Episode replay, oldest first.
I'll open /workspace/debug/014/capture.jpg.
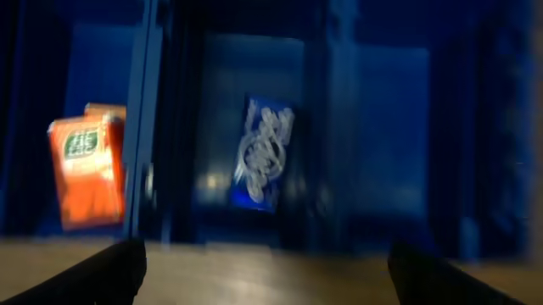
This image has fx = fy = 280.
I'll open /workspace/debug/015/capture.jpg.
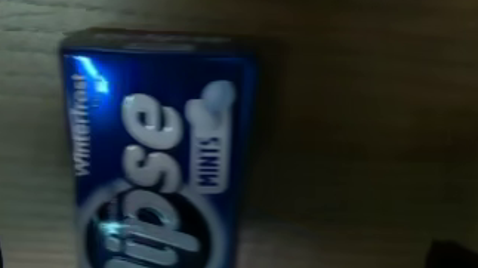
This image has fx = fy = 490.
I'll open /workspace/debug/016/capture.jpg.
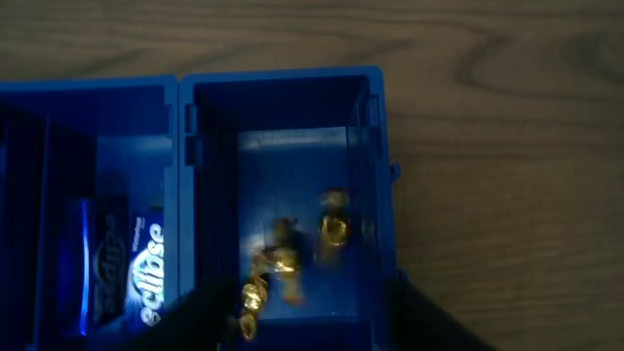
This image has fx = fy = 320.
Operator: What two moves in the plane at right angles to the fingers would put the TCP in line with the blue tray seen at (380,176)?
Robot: 31 mm to the right; 5 mm up
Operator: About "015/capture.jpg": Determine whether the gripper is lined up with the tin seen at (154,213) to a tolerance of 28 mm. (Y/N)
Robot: Y
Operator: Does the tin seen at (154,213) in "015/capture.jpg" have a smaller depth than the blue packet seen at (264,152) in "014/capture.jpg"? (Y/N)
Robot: Y
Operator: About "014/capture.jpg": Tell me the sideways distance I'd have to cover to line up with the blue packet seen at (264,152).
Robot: 6 mm to the left
